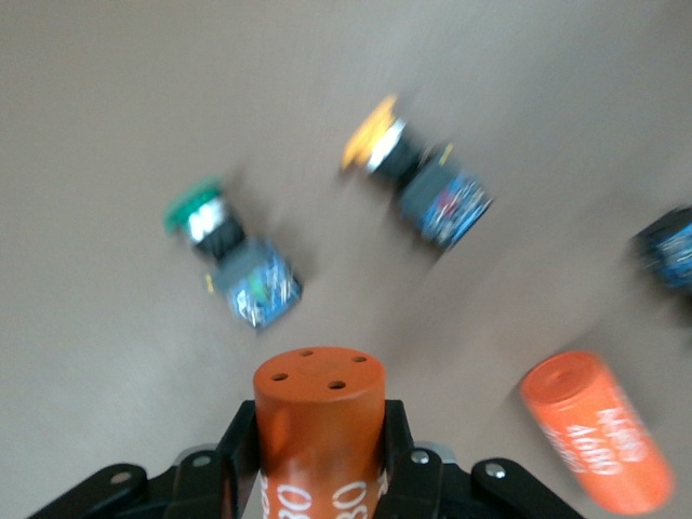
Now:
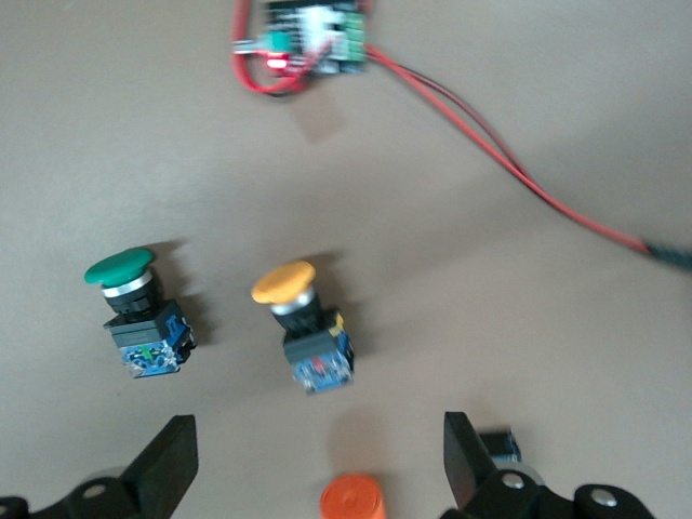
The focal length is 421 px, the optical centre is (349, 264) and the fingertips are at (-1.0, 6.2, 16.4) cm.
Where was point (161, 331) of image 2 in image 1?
[265, 252]
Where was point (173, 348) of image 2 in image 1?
[285, 272]
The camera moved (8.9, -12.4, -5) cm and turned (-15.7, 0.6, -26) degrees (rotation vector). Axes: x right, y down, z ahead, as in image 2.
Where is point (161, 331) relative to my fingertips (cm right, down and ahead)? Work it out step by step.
In image 1: (265, 252)
Lens distortion: small
Without the rotation = (265, 252) rotated by (15.7, -0.6, 26) degrees = (297, 97)
Parallax in y = 97 − 331 = -234 px
Pixels from centre = 97 − 264 = -167 px
Depth = (focal length × move down − pixels from centre × move ahead) ÷ parallax = (421 × (-12.4) − (-167) × (-5)) ÷ (-234) = (-5220.4 − 835) ÷ (-234) = -6055.4 ÷ (-234) = 25.9 cm
Right of the camera ≈ -11.7 cm
Down from the camera ≈ 4.2 cm
Offset = (right, down, depth) − fingertips = (-11.7, 4.2, 25.9) − (-1.0, 6.2, 16.4) = (-10.7, -2.0, 9.5) cm
Is that point where the fingertips would close? no
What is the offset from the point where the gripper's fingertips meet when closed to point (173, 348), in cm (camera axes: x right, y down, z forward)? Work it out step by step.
In image 1: (285, 272)
Lens distortion: small
Without the rotation = (285, 272) rotated by (15.7, -0.6, 26) degrees = (308, 126)
Parallax in y = 126 − 348 = -222 px
Pixels from centre = 126 − 264 = -138 px
Depth = (focal length × move down − pixels from centre × move ahead) ÷ parallax = (421 × (-12.4) − (-138) × (-5)) ÷ (-222) = (-5220.4 − 690) ÷ (-222) = -5910.4 ÷ (-222) = 26.6 cm
Right of the camera = (x − centre x) × depth ÷ focal length = (173 − 349) × 26.6 ÷ 421 = -11.1 cm
Down from the camera = (y − centre y) × depth ÷ focal length = (348 − 264) × 26.6 ÷ 421 = 5.3 cm
Offset = (right, down, depth) − fingertips = (-11.1, 5.3, 26.6) − (-1.0, 6.2, 16.4) = (-10.1, -0.9, 10.2) cm
Is that point where the fingertips would close? no
